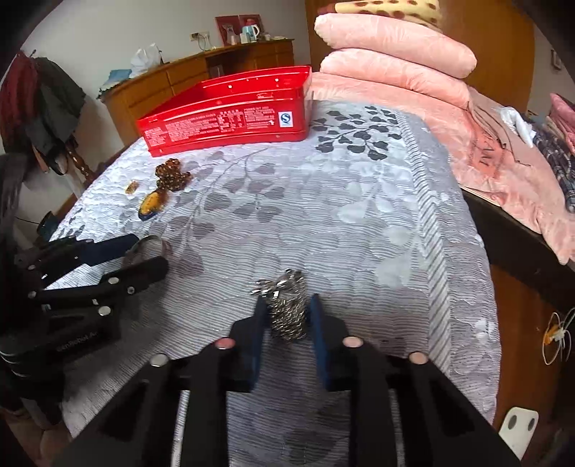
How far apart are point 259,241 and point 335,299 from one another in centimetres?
6.7

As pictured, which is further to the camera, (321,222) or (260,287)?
(321,222)

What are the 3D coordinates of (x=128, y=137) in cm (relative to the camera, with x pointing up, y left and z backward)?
(83.6, 123.8, -124.3)

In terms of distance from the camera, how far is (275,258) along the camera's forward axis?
0.148m

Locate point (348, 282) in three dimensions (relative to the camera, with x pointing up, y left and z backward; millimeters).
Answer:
(-23, -37, -131)

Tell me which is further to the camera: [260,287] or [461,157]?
[461,157]

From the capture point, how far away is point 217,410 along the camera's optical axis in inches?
1.68

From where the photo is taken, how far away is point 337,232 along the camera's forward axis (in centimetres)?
15.5

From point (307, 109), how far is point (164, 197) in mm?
198

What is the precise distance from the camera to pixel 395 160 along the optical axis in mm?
206

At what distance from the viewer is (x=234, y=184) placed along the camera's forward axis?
205mm

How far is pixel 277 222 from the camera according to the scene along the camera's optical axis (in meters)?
0.168

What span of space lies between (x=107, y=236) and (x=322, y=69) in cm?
98.2

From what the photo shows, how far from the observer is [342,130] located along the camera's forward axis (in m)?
0.257

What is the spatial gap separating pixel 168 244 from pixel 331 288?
134 millimetres

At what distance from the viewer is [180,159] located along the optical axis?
25.7 cm

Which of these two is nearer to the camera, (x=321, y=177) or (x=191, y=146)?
(x=321, y=177)

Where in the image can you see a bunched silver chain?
(288, 316)
